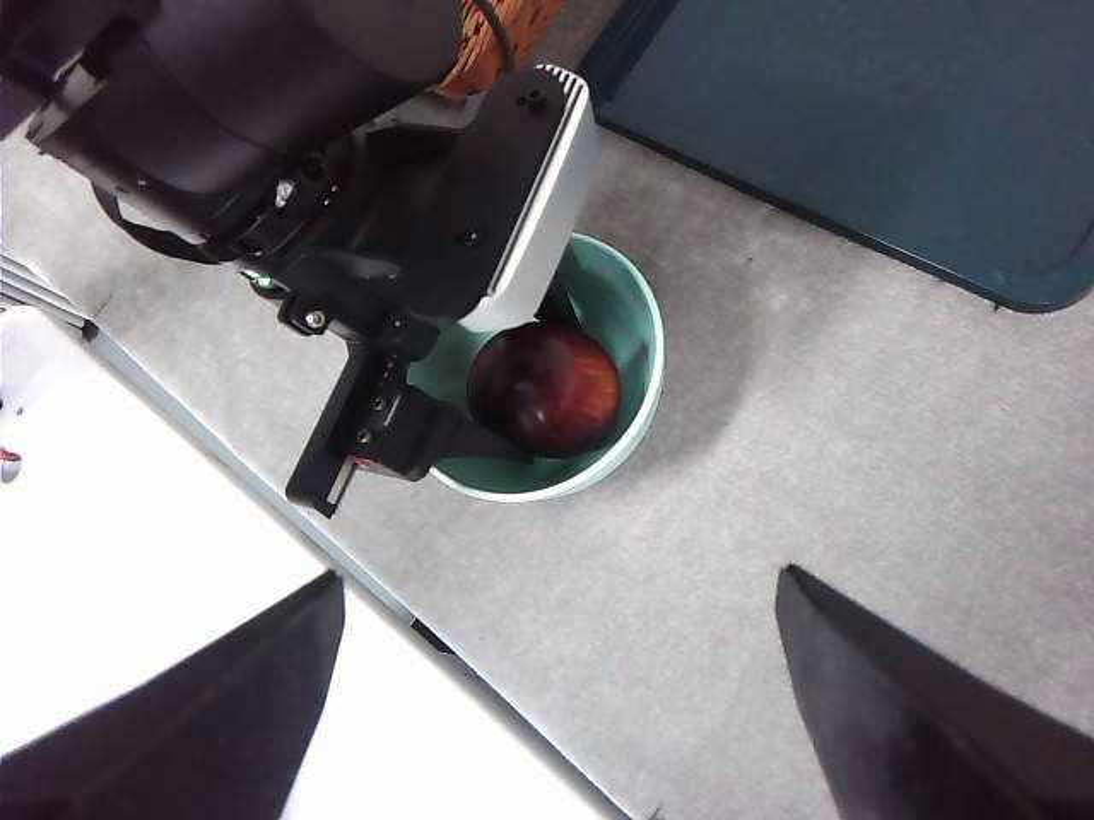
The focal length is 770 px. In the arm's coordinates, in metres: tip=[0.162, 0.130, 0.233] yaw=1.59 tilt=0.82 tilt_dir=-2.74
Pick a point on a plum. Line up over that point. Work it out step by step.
Plum: pixel (549, 388)
Spot straight below the gripper: (751, 666)
Error right in the picture ≈ -0.063 m
Error up in the picture ≈ 0.102 m
Picture right, in the arm's axes = (cos(yaw), sin(yaw)) = (cos(1.59), sin(1.59)) = (-0.019, 1.000)
Picture up, in the arm's axes = (-sin(yaw), cos(yaw)) = (-1.000, -0.019)
Move = error right * picture right + error up * picture up = -0.063 * (-0.019, 1.000) + 0.102 * (-1.000, -0.019) = (-0.101, -0.065) m
Target = tip + move = (0.162, 0.130) + (-0.101, -0.065) = (0.061, 0.065) m
Distance to move = sqrt((-0.101)^2 + (-0.065)^2) = 0.120 m
Lined up before the move (within 0.02 m)? 0.120 >= 0.02, so no
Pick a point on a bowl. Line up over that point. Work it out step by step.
Bowl: pixel (635, 323)
Spot straight below the gripper: (751, 666)
Error right in the picture ≈ -0.033 m
Error up in the picture ≈ 0.139 m
Picture right, in the arm's axes = (cos(yaw), sin(yaw)) = (cos(1.59), sin(1.59)) = (-0.019, 1.000)
Picture up, in the arm's axes = (-sin(yaw), cos(yaw)) = (-1.000, -0.019)
Move = error right * picture right + error up * picture up = -0.033 * (-0.019, 1.000) + 0.139 * (-1.000, -0.019) = (-0.138, -0.036) m
Target = tip + move = (0.162, 0.130) + (-0.138, -0.036) = (0.024, 0.094) m
Distance to move = sqrt((-0.138)^2 + (-0.036)^2) = 0.143 m
Lined up before the move (within 0.02 m)? 0.143 >= 0.02, so no
